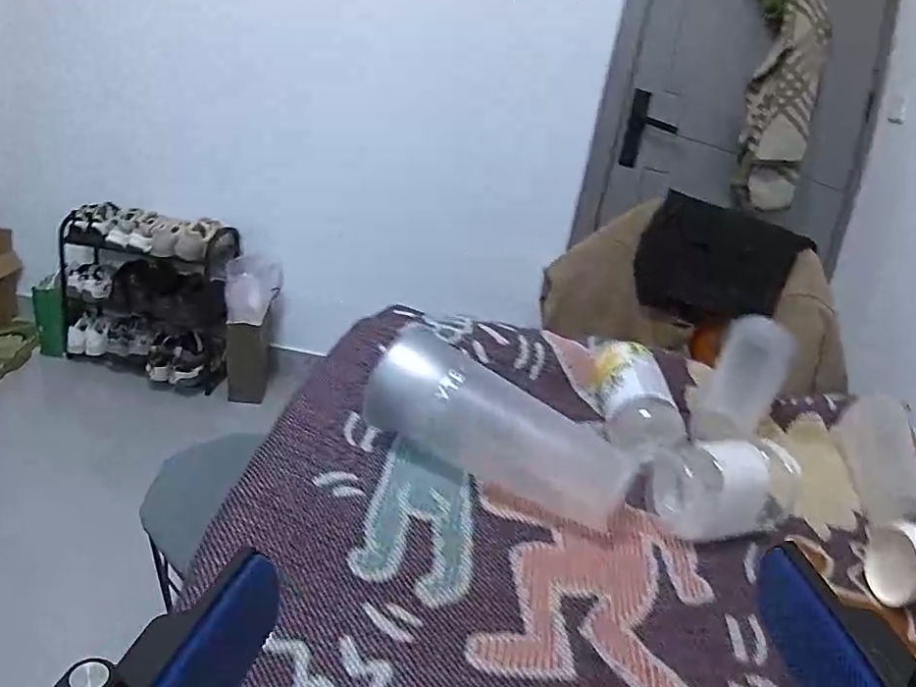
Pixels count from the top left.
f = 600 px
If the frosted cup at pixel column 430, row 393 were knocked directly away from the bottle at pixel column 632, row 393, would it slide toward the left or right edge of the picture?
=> left
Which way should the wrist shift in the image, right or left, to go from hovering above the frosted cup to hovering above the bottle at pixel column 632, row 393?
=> right
